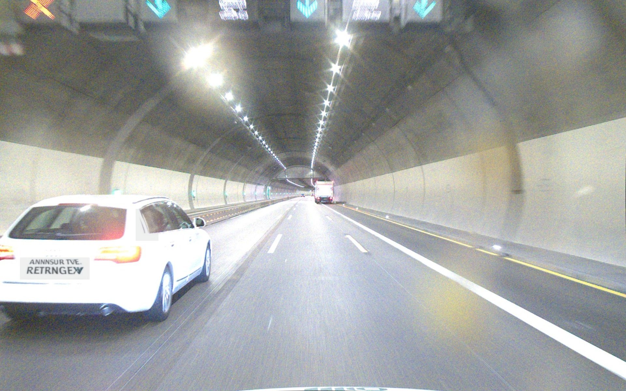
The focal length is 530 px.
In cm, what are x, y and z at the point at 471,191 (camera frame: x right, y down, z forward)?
(632, -4, 2167)

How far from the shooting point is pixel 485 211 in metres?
19.7

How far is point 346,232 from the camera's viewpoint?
21621mm

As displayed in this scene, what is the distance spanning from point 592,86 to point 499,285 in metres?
5.47

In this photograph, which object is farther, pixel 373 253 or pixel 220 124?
pixel 220 124

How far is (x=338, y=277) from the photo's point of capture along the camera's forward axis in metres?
9.92

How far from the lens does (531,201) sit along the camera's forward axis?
15.9m

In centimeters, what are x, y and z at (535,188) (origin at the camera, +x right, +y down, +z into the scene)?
(644, -12, 1563)

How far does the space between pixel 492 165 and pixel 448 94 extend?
9.91 feet

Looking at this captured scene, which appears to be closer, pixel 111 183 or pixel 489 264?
pixel 489 264

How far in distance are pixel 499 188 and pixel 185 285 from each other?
45.8 ft

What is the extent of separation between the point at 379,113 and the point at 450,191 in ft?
26.6

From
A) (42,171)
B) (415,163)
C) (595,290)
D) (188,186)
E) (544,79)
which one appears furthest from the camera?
(188,186)

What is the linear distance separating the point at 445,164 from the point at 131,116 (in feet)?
50.4

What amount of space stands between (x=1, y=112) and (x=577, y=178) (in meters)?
16.6

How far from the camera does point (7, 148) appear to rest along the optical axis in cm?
1734

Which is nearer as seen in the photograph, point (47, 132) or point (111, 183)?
point (47, 132)

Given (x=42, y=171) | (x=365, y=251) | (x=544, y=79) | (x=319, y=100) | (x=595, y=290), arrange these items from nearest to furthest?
1. (x=595, y=290)
2. (x=544, y=79)
3. (x=365, y=251)
4. (x=42, y=171)
5. (x=319, y=100)

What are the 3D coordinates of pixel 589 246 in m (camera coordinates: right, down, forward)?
(6.34, 1.21, 12.29)

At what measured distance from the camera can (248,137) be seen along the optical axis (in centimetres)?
5469

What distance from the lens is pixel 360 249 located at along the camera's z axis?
15.1 meters

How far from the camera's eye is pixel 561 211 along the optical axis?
14.0 metres

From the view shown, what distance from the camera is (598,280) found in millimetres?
9478
